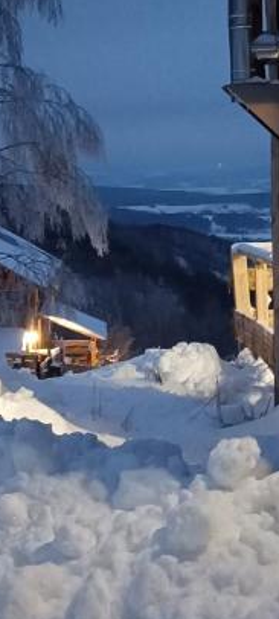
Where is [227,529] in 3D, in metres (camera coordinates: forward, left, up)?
(2.46, -0.26, -0.64)

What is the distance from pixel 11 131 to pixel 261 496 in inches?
420

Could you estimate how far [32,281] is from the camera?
13217 mm

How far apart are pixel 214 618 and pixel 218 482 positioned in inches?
24.3

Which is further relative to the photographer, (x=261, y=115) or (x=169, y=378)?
(x=169, y=378)

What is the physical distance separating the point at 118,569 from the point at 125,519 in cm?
27

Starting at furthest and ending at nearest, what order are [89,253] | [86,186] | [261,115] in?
1. [89,253]
2. [86,186]
3. [261,115]

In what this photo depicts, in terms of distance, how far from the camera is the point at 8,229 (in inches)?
537

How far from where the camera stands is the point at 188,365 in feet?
34.9

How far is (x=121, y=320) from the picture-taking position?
35.9m

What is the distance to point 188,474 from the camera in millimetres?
3116

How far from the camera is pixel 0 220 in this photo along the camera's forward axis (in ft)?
42.8

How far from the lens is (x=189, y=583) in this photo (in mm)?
2311

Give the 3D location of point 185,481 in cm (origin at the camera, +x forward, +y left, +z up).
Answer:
(302, -17, -61)

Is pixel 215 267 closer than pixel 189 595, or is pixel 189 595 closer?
pixel 189 595

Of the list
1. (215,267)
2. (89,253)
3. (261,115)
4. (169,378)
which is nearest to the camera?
(261,115)

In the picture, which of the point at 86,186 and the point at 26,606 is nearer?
the point at 26,606

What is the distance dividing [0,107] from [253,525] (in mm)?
10873

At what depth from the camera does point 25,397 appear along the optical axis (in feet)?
25.1

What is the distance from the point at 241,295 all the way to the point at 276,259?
5.18 meters

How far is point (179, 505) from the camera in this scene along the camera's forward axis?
2.63 meters

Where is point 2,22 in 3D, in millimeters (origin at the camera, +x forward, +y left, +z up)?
(12393, 2107, 4413)

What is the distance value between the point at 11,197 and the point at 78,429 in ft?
20.8
